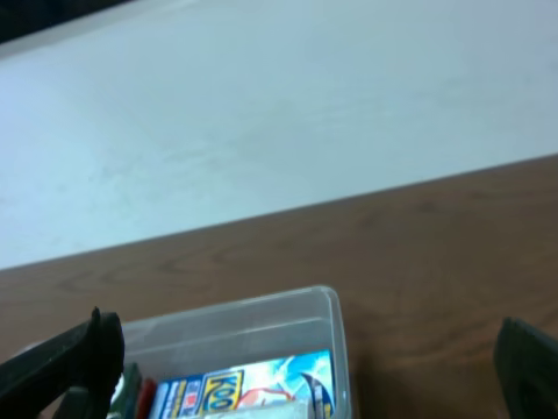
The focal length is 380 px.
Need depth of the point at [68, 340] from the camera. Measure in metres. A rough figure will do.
It's 0.08 metres away.
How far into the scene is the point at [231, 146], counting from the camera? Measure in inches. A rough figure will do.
24 inches.
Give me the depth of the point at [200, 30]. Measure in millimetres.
That's 534 millimetres.
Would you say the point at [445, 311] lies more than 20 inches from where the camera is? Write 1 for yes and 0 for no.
0
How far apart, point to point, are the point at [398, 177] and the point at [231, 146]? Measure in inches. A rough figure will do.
I'd say 11 inches.
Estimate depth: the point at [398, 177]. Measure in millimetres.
Maybe 602 millimetres.
